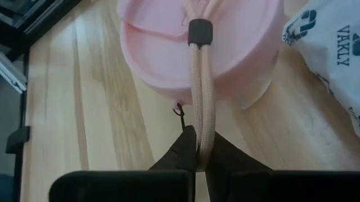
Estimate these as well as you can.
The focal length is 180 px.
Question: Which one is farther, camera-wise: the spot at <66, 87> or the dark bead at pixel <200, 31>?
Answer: The spot at <66, 87>.

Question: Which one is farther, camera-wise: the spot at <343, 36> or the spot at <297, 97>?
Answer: The spot at <297, 97>.

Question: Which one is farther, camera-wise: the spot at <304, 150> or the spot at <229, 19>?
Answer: The spot at <304, 150>.

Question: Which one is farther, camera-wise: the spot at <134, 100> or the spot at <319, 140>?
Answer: The spot at <134, 100>.

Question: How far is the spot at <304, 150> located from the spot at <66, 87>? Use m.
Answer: 0.31 m.

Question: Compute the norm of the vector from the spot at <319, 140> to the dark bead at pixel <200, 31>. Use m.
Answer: 0.11 m.

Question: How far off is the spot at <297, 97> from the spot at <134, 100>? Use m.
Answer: 0.16 m.

